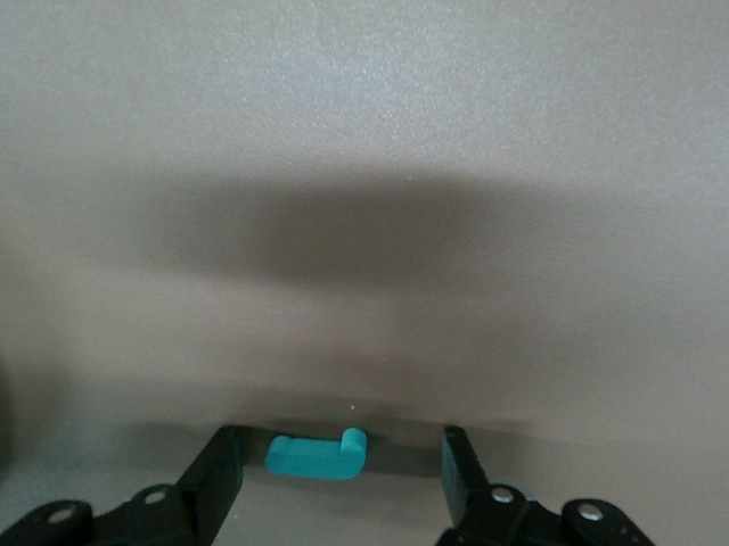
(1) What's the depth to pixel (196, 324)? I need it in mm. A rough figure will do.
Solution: About 138 millimeters
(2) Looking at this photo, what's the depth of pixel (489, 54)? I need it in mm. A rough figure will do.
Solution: About 114 millimeters
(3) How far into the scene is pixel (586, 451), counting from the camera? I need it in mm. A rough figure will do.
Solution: About 149 millimeters
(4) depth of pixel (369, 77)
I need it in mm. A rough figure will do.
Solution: About 117 millimeters
